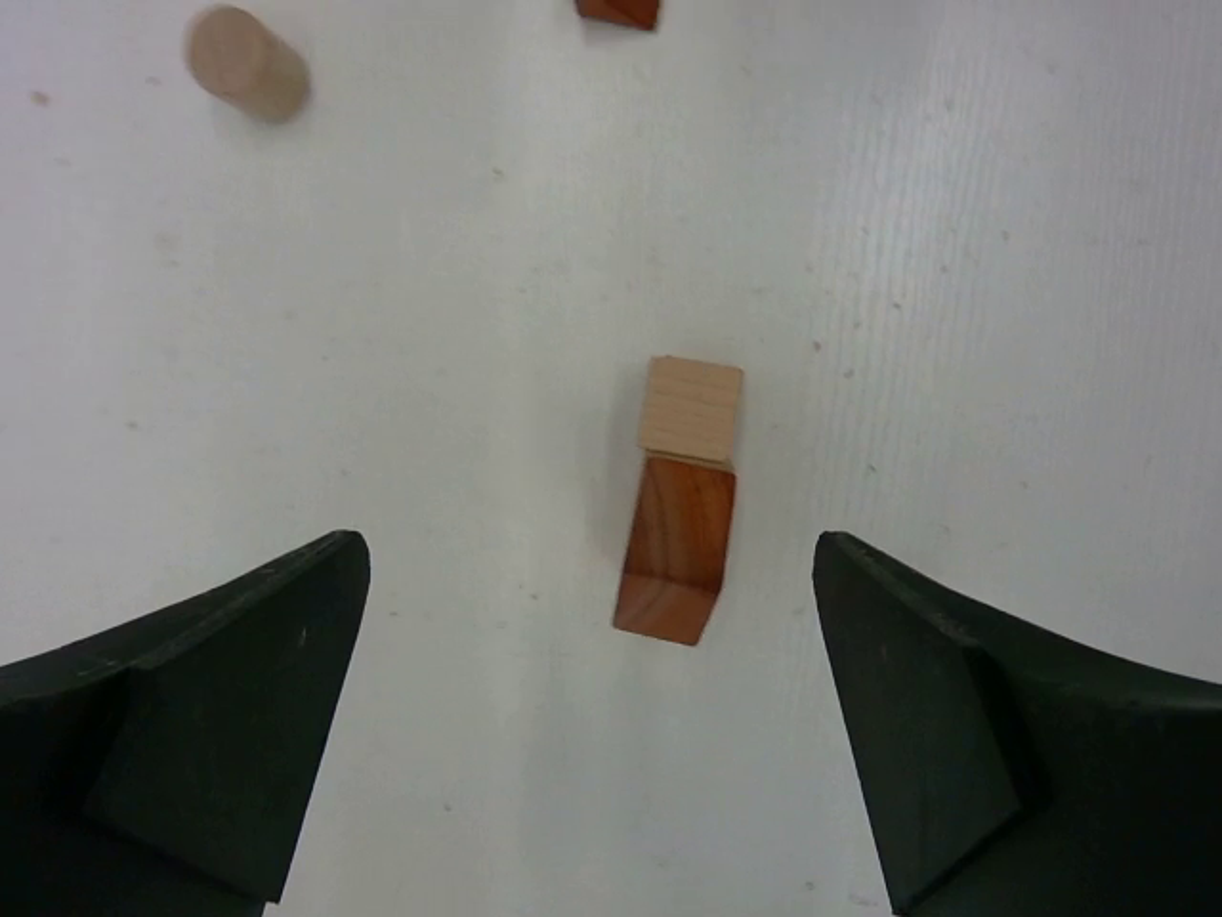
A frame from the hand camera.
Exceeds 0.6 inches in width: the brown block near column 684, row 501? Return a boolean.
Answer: true
